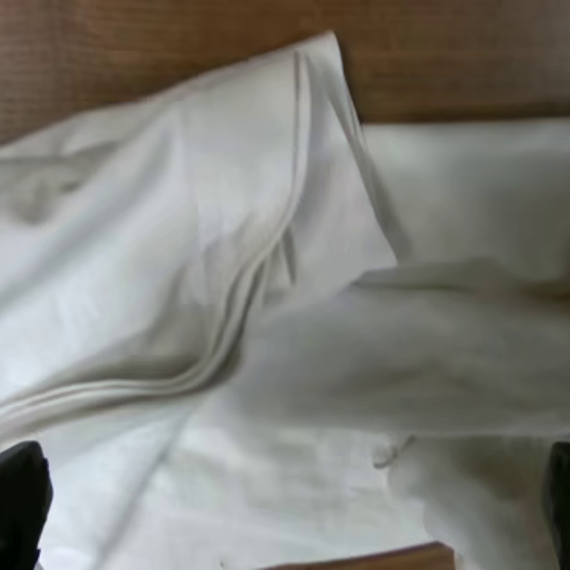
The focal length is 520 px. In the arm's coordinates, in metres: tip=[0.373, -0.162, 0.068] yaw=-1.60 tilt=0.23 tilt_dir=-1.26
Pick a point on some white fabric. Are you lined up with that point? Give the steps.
White fabric: at (198, 290)
Spot straight below the gripper: (246, 305)
Error right in the picture ≈ -0.015 m
Error up in the picture ≈ 0.006 m
Picture right, in the arm's axes = (cos(yaw), sin(yaw)) = (cos(-1.60), sin(-1.60)) = (-0.029, -1.000)
Picture up, in the arm's axes = (-sin(yaw), cos(yaw)) = (1.000, -0.029)
Move = error right · picture right + error up · picture up = -0.015 · (-0.029, -1.000) + 0.006 · (1.000, -0.029) = (0.006, 0.015) m
Goal = tip + move = (0.373, -0.162) + (0.006, 0.015) = (0.379, -0.147) m
Length of the move = √(0.006² + 0.015²) = 0.016 m
Lined up (within 0.02 m)? 0.016 < 0.02, so yes
